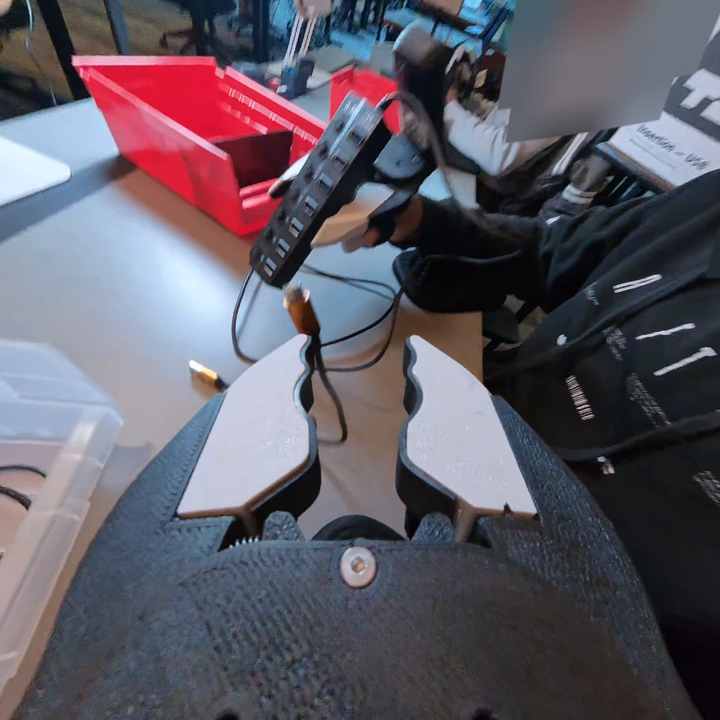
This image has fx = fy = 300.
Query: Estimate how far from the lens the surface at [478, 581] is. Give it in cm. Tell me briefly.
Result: The range from the camera to the surface at [478, 581] is 4.8 centimetres.
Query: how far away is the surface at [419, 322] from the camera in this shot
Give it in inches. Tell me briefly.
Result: The distance between the lens and the surface at [419, 322] is 16.3 inches.
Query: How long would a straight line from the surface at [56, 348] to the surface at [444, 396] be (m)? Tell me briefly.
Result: Taking depth into account, the surface at [56, 348] and the surface at [444, 396] are 0.350 metres apart.
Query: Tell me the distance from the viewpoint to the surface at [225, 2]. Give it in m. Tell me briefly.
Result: The surface at [225, 2] appears at a camera distance of 2.672 metres.
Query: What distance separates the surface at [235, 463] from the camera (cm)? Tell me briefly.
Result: From where the picture was taken, the surface at [235, 463] is about 7.1 centimetres away.
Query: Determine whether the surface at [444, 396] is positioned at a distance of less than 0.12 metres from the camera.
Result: yes
